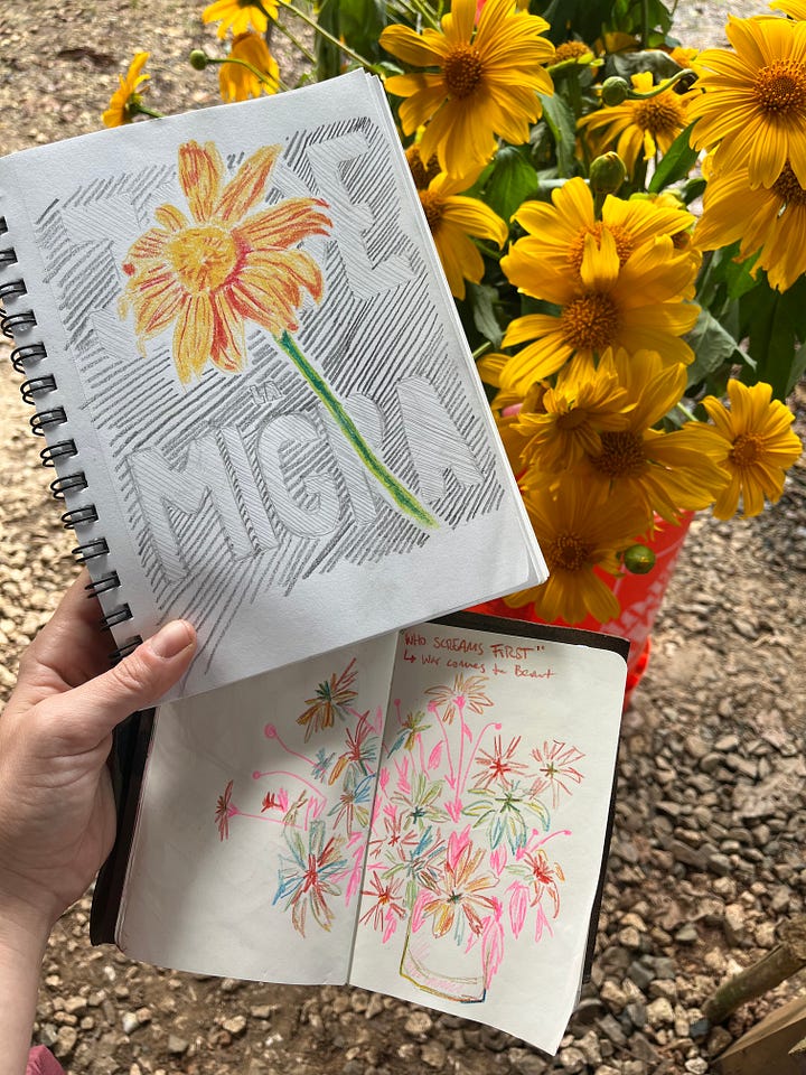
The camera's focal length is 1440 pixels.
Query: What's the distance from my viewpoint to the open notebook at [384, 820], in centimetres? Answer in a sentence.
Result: Along the camera's viewing axis, the open notebook at [384, 820] is 61.3 centimetres out.
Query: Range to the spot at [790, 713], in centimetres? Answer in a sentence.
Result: Along the camera's viewing axis, the spot at [790, 713] is 85.3 centimetres out.
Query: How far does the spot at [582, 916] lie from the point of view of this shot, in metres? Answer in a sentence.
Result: The range from the camera to the spot at [582, 916] is 0.580 metres.
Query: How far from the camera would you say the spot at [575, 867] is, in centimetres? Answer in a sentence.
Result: The camera is separated from the spot at [575, 867] by 58.8 centimetres.
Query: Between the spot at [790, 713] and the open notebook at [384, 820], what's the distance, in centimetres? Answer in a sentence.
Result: A straight line from the spot at [790, 713] to the open notebook at [384, 820] would be 33.9 centimetres long.
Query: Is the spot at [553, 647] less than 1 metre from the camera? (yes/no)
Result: Yes
